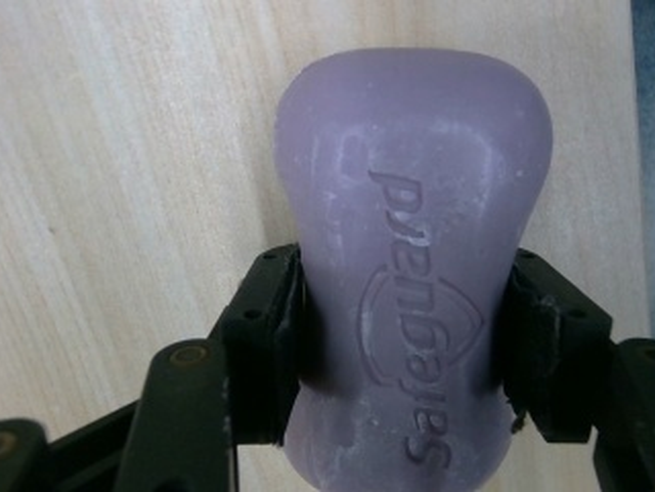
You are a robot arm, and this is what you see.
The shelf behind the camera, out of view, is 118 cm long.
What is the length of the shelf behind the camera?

118 cm

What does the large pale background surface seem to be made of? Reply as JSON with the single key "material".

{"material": "wood or wood-look laminate"}

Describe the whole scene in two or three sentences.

A purple bar of soap with the word "Safeguard" pressed into it is between the two black jaws of a gripper. Beneath it is a pale surface with a wood-grain look, and a strip of bluish material shows along the right edge.

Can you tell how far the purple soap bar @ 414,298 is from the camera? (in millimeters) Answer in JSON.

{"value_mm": 66}

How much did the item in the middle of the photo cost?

Can't tell from the photo.

